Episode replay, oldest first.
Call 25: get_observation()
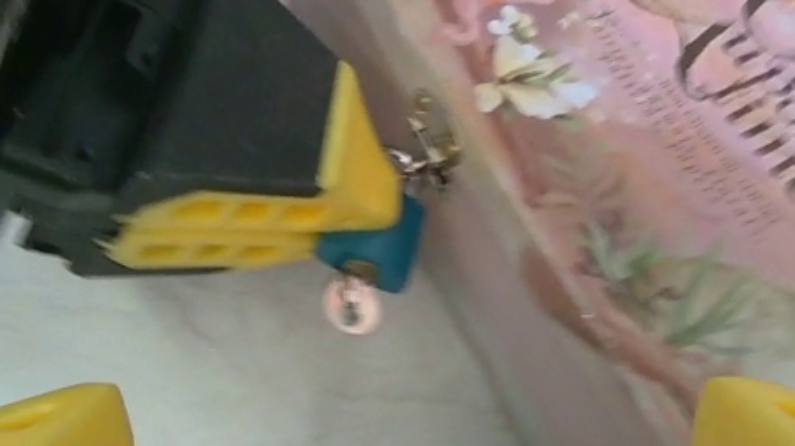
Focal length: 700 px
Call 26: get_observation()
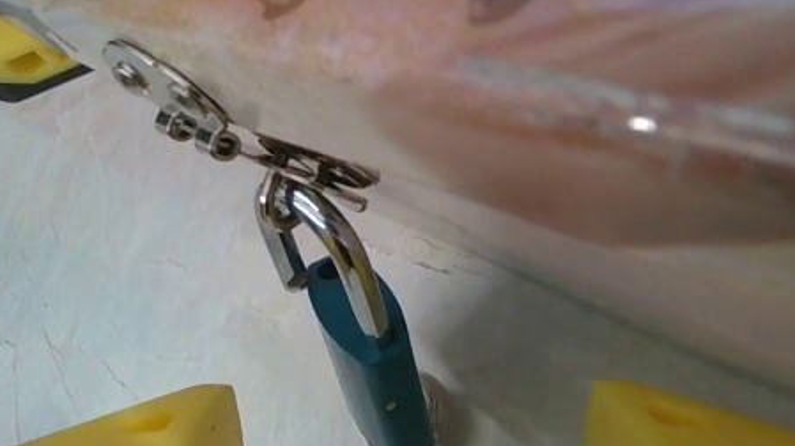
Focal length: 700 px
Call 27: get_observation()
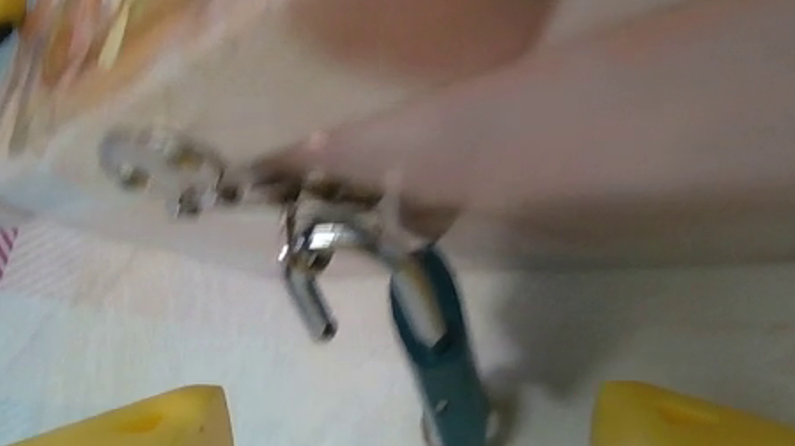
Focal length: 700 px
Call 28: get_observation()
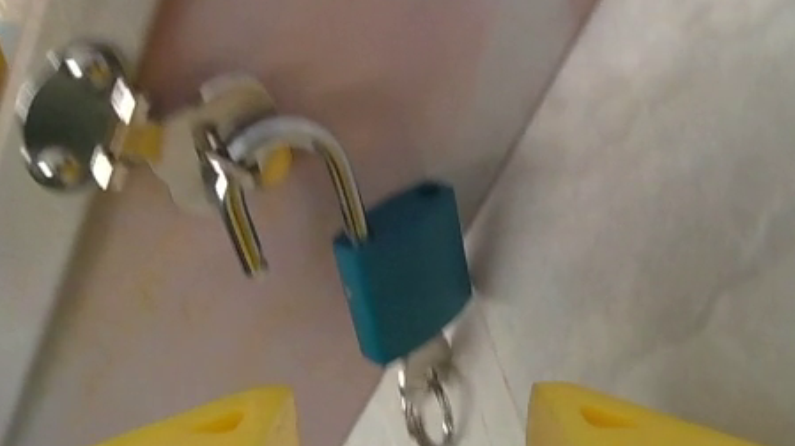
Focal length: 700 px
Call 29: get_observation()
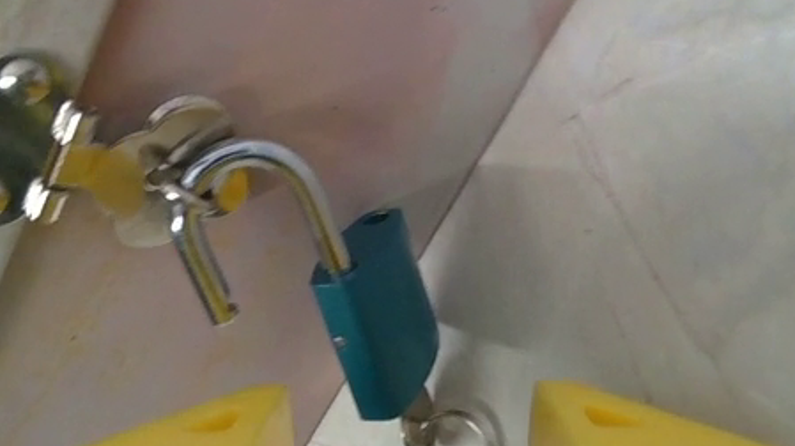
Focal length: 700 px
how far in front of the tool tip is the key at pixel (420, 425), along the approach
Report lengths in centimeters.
2.0 centimetres
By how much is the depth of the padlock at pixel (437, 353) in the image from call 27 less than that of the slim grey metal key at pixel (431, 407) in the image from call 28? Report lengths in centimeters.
3.4 centimetres
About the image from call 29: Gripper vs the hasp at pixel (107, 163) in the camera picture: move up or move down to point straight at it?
up
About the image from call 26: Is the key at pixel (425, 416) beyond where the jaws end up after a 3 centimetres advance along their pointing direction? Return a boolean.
false
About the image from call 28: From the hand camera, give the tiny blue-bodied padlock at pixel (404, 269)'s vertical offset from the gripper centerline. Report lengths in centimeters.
up by 0.2 centimetres
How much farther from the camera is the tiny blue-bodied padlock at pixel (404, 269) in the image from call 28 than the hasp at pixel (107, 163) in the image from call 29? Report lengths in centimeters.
3.0 centimetres
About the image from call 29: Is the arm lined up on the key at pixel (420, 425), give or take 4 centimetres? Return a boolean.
true
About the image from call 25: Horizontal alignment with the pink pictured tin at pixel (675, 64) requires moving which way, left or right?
right
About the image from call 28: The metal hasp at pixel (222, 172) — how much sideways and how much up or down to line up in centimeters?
left by 2.7 centimetres, up by 2.5 centimetres
